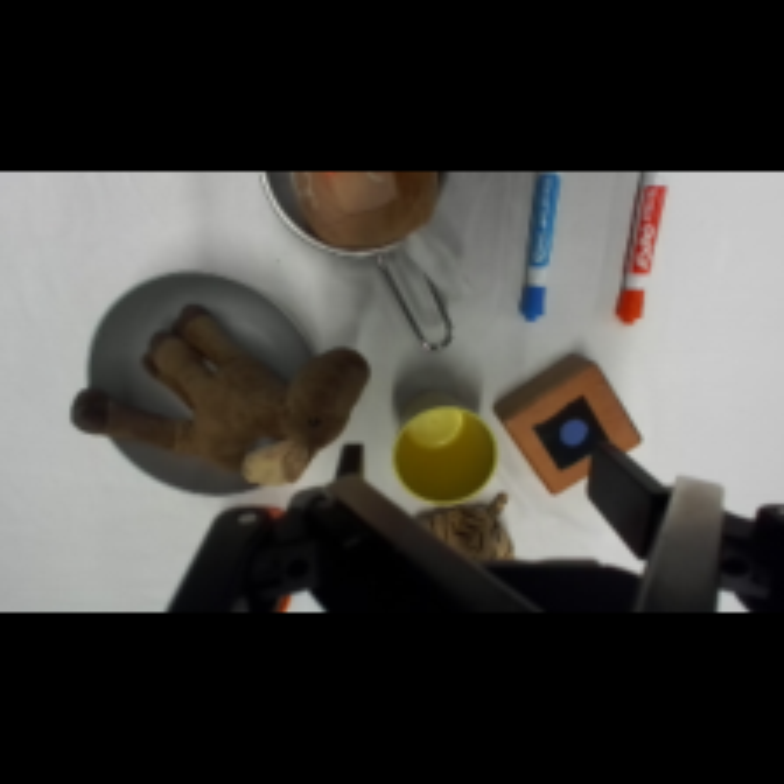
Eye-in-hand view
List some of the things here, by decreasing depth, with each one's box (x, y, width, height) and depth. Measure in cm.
yellow cup: [396, 402, 101, 102]; 39.0 cm
brown plush toy: [420, 494, 94, 66]; 37.2 cm
gray plate: [88, 273, 224, 224]; 36.9 cm
wooden block: [497, 354, 143, 140]; 35.8 cm
blue marker: [522, 172, 38, 150]; 34.1 cm
red marker: [616, 172, 52, 154]; 33.5 cm
metal strainer: [262, 172, 193, 182]; 33.3 cm
brown plush toy: [74, 304, 297, 182]; 28.8 cm

